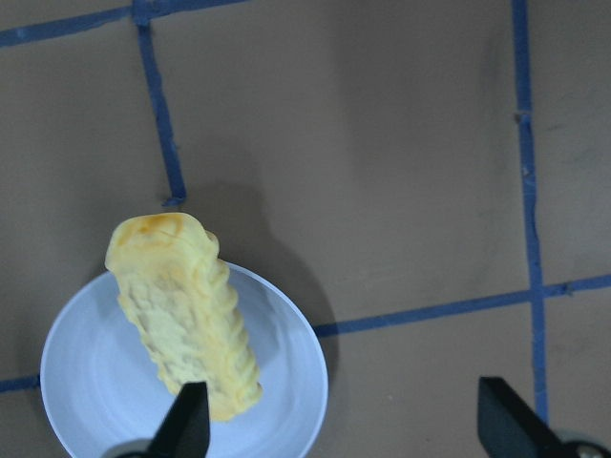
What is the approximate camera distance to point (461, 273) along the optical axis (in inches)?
12.75

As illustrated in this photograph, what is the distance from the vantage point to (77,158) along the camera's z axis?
0.979ft

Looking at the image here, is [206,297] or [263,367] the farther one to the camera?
[263,367]

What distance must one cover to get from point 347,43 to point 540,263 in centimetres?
21.0

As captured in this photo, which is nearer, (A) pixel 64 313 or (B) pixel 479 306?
(A) pixel 64 313

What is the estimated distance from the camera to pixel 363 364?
1.105 ft

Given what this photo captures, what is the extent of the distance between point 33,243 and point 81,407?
0.411 ft

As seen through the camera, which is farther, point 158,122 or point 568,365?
point 568,365

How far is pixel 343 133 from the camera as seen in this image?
0.300m

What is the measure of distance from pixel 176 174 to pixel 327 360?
0.579 feet

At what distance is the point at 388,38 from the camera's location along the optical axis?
0.288 m

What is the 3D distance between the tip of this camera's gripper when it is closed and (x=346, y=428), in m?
0.214

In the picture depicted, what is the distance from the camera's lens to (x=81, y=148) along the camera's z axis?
0.974 ft

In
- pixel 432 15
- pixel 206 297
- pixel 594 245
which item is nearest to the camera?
pixel 206 297

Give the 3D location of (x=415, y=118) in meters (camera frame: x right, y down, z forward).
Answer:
(0.071, -0.073, 0.300)

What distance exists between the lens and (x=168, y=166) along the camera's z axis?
30.1 cm

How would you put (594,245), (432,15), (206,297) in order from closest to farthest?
(206,297) < (432,15) < (594,245)

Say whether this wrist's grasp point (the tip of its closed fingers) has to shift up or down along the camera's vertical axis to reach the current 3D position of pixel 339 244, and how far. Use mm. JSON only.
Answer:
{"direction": "up", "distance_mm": 47}

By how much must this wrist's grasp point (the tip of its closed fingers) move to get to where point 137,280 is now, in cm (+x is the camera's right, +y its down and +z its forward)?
(-10.9, -2.9, 9.1)

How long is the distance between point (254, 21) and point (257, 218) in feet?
0.425

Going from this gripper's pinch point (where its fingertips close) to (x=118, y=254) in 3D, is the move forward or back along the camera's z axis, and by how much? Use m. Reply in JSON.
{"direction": "forward", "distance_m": 0.089}

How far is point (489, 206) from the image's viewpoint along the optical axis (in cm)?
31.4

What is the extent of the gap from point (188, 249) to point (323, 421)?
0.630 ft

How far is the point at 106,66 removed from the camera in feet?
0.940

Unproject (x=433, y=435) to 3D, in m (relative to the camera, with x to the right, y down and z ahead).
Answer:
(0.098, 0.168, 0.352)

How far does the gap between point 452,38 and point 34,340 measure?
364 mm

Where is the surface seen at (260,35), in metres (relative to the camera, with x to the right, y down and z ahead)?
(-0.033, -0.123, 0.285)
